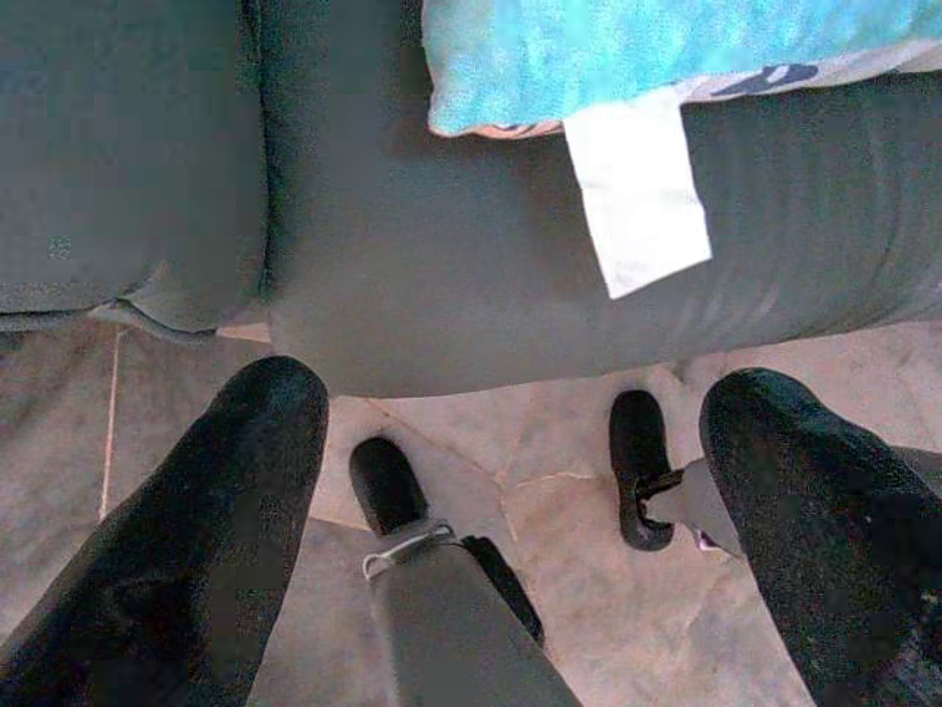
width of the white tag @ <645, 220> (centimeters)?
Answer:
4.1 centimeters
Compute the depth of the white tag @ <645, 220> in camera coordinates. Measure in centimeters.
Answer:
21.7 centimeters
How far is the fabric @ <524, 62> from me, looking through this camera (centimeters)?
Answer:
18.4 centimeters
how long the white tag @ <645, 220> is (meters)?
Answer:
0.063 meters
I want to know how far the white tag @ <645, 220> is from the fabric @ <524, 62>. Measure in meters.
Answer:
0.070 meters
